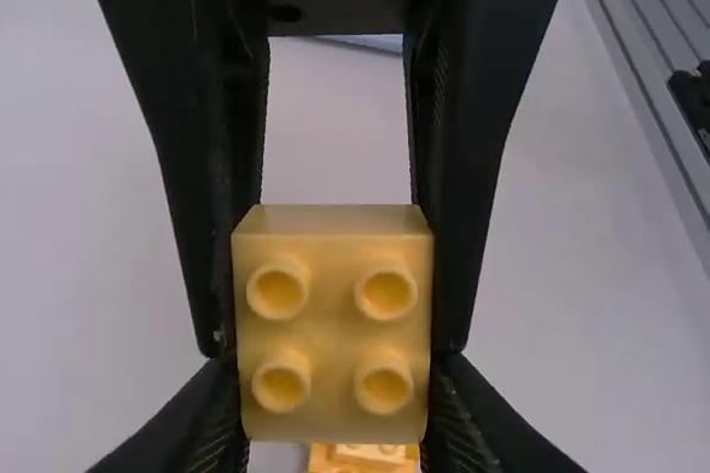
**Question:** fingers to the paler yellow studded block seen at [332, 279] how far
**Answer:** about 31 mm

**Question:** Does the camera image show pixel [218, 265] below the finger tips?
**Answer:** no

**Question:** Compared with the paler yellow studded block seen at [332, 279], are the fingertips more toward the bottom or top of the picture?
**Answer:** bottom

